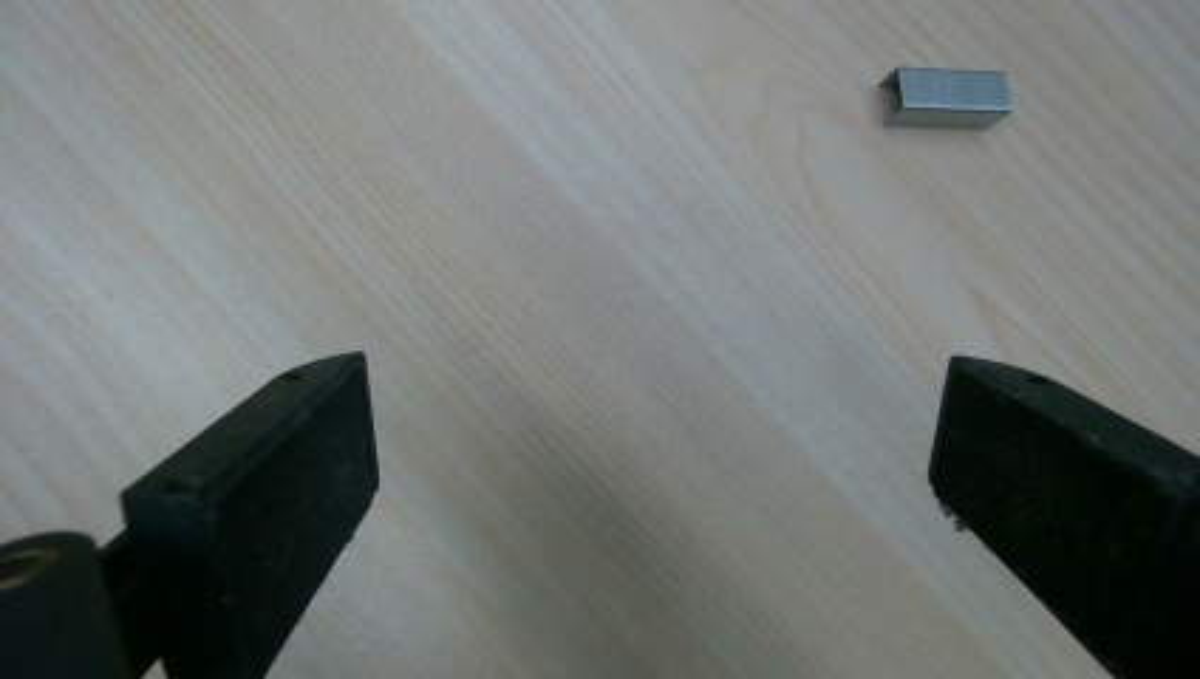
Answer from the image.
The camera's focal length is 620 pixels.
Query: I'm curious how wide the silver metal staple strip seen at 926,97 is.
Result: 1.6 cm
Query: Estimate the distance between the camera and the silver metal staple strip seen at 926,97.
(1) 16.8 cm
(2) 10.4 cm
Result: 1
